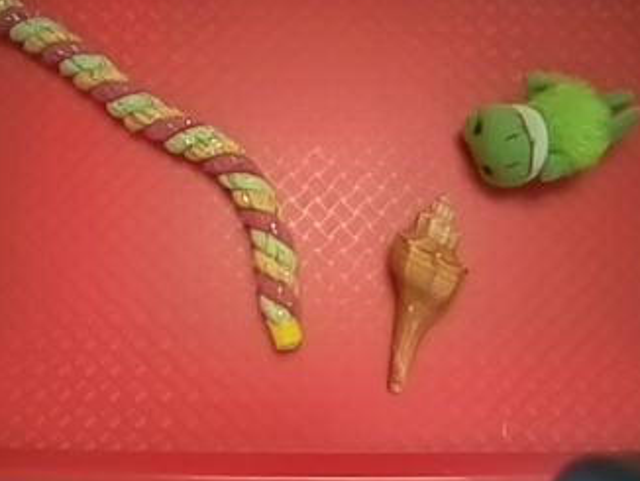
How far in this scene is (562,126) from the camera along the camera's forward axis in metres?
0.268

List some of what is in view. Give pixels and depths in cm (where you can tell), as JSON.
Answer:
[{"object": "tan seashell", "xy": [423, 287], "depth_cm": 28.1}, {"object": "red tray", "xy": [106, 395], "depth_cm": 27.9}, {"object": "green plush toy", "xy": [546, 132], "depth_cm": 26.8}, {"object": "multicolored rope", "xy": [148, 124]}]

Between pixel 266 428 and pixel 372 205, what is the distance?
11.2 cm

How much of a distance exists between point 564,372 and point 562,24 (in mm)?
167

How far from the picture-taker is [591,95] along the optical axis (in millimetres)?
274

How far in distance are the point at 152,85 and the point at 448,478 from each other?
222 millimetres

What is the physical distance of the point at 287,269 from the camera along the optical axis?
0.282 meters

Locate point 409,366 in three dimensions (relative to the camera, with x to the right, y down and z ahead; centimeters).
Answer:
(4.0, 5.6, 28.7)

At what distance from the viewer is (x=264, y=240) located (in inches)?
11.14

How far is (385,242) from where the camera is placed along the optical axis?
29.8 centimetres

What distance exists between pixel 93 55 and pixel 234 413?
17.1cm

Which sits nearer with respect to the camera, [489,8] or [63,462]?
[63,462]

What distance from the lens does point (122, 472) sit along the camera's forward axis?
266 millimetres

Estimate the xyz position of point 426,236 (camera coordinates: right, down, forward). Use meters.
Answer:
(0.046, -0.002, 0.284)

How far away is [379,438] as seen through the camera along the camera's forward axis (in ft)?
0.921

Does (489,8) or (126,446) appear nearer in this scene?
(126,446)

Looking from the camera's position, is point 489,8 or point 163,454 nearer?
point 163,454

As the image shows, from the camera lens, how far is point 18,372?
27.9 centimetres
